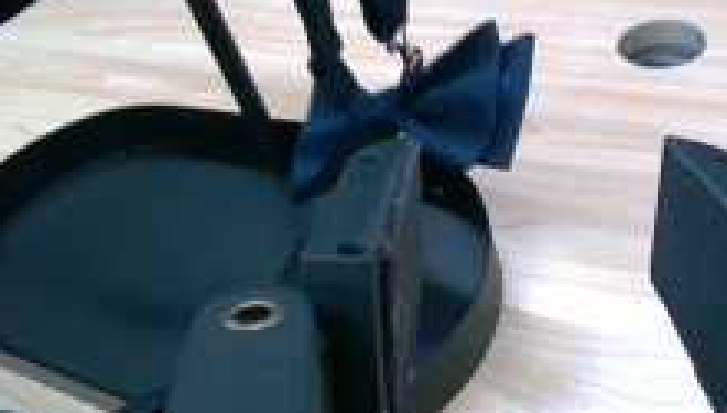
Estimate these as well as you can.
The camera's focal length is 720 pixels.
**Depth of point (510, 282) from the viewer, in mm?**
Approximately 300 mm

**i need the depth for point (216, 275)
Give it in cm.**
Approximately 35.6 cm

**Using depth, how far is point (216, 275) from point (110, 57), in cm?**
Approximately 27.6 cm

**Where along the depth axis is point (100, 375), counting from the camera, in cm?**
Approximately 33.4 cm

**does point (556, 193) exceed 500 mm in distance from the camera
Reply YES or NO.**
NO

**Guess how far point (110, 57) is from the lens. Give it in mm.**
Approximately 561 mm

